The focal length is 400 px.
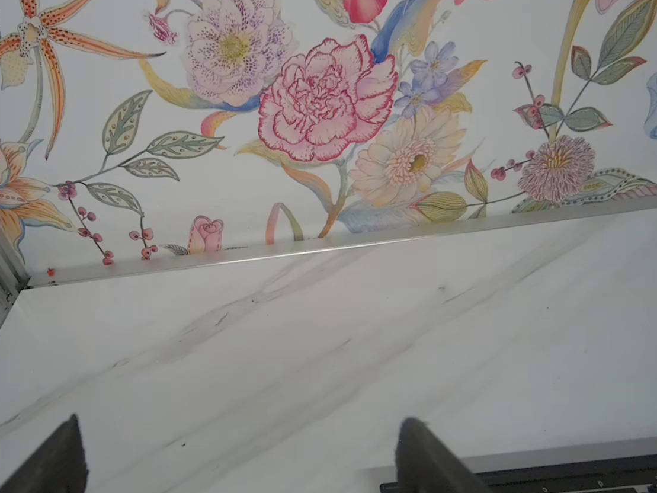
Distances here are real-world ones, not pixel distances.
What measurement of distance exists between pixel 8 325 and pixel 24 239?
11.2 centimetres

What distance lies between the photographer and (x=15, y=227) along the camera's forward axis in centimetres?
45.1

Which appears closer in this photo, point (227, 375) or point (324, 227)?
point (227, 375)

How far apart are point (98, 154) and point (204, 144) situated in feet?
0.416

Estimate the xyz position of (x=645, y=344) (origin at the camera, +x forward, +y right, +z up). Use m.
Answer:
(0.423, 0.265, -0.077)

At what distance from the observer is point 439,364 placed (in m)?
0.400

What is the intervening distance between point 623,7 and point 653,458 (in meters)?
0.396

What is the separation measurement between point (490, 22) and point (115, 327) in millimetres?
504

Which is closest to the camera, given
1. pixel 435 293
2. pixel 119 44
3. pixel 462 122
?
pixel 119 44

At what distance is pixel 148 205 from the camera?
0.475m

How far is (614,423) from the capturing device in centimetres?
36.9

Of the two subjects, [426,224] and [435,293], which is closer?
[435,293]

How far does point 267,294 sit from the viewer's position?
1.498ft

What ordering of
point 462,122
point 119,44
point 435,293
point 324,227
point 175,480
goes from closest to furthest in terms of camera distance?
point 175,480, point 119,44, point 435,293, point 462,122, point 324,227

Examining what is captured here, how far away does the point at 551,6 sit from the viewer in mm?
450

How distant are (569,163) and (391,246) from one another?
24.9 cm

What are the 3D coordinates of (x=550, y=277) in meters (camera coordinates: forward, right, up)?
(0.480, 0.222, -0.027)

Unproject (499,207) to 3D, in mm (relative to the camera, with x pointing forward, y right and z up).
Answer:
(588, 217, 51)

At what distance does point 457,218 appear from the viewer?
58.3cm

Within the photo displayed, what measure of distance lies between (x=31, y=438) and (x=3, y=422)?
3.9 centimetres

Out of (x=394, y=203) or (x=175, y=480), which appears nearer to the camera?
(x=175, y=480)

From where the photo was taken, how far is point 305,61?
1.383ft

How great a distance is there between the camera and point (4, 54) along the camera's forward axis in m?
0.335
